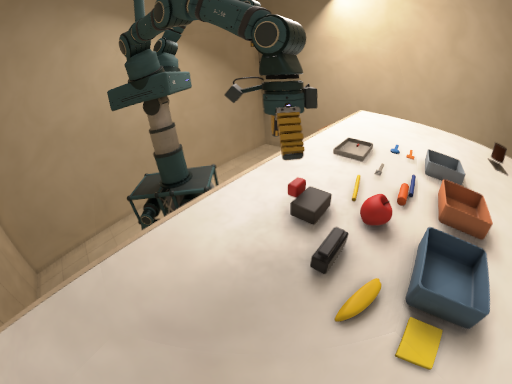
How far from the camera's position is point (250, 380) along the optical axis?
6.03 inches

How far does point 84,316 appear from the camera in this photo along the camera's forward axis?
7.90 inches

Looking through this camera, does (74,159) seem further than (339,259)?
Yes

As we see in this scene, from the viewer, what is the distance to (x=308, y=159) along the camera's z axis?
583 mm

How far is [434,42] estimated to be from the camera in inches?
36.41

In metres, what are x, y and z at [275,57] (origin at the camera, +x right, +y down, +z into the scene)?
(0.029, -0.200, 0.261)

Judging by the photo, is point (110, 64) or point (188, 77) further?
point (110, 64)

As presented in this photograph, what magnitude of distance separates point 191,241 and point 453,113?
2.131 m

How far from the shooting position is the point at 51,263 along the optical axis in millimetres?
1125

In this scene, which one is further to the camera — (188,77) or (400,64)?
(400,64)

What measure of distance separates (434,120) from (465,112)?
1.104 ft

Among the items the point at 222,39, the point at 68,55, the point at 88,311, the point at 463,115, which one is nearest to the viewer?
the point at 88,311

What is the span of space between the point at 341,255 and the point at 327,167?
30.0 cm

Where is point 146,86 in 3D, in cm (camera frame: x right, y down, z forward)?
(-43.4, -41.8, 66.4)

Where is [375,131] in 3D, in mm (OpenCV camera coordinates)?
(541, -274, 799)

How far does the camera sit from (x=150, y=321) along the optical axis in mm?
214

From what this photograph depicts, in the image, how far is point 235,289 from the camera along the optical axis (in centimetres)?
25.9

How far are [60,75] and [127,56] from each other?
3.416ft

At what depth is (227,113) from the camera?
2.217m

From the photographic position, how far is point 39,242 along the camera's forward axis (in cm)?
102.0

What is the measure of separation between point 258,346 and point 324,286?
0.386 ft

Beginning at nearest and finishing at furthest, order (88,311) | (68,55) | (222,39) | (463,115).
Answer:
(88,311), (68,55), (463,115), (222,39)

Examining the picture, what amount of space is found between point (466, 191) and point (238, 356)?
22.67 inches
